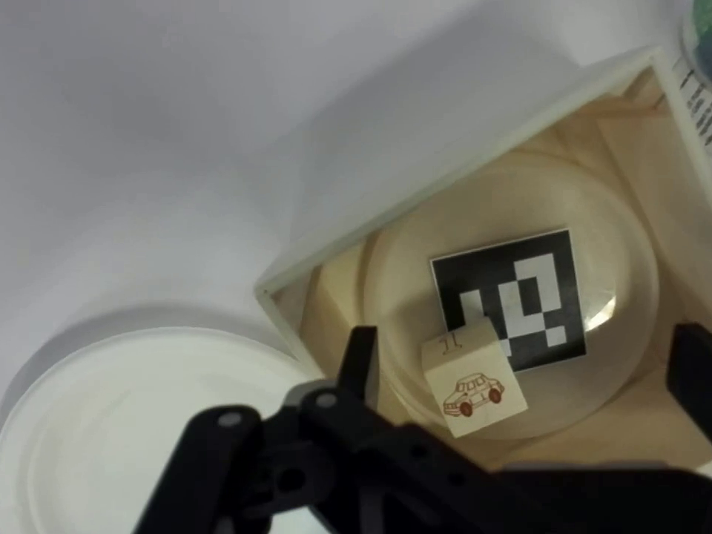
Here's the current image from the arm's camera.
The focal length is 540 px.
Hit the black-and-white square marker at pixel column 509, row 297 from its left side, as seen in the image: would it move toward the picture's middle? no
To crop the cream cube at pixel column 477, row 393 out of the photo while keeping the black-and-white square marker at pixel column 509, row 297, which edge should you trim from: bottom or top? bottom
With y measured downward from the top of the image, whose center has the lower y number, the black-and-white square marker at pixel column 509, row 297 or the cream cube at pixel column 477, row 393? the black-and-white square marker
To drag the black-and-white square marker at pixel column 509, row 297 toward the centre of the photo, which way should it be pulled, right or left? left
